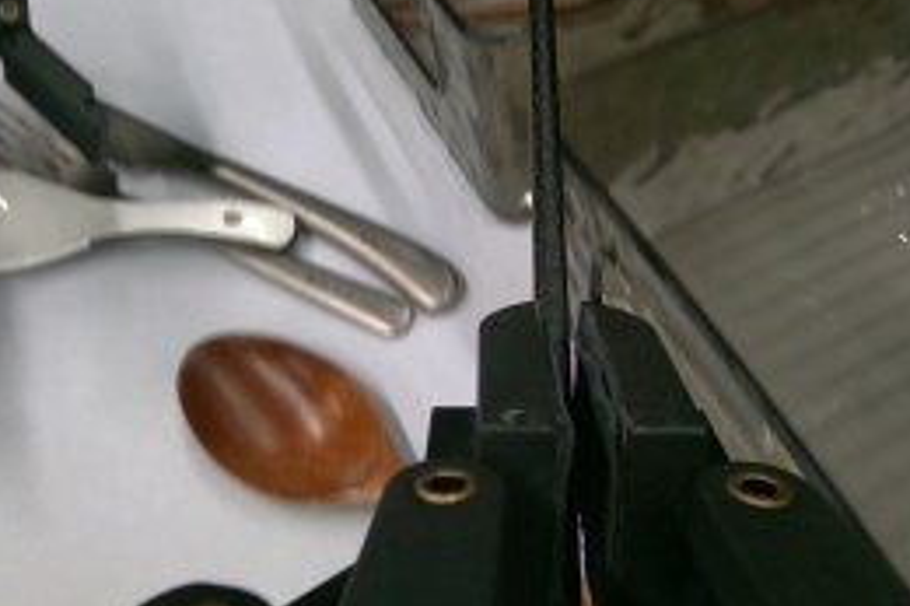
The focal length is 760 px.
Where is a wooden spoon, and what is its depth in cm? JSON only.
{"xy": [278, 411], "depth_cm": 20.9}
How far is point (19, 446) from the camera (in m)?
0.232
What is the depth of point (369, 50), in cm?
31.7
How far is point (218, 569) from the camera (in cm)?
20.5
